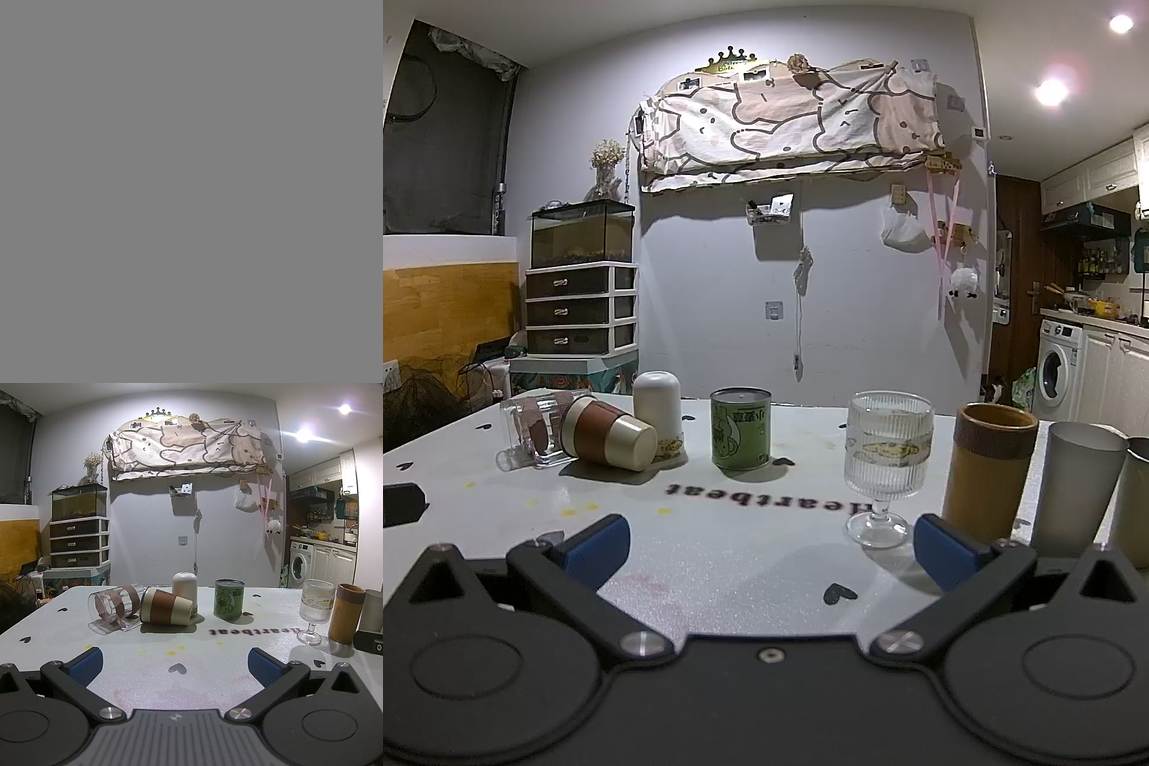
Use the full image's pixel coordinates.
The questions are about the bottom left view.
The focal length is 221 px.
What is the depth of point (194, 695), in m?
0.273
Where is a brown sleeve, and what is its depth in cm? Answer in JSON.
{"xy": [166, 607], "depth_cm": 45.2}
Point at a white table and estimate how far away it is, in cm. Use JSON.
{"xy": [146, 674], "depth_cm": 31.7}
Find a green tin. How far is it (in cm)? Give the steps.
Location: (229, 599)
Edges: (227, 620), (229, 579)
Apparent size = √((229 − 227)² + (620 − 579)²) = 41 px
Real size ≈ 10.0 cm
Depth = focal length × real size / apparent size = 221 × 10.0 / 41 = 53.9 cm
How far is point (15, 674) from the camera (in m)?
0.072
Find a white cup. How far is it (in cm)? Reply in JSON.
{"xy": [185, 588], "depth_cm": 50.6}
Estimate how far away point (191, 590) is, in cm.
50.9
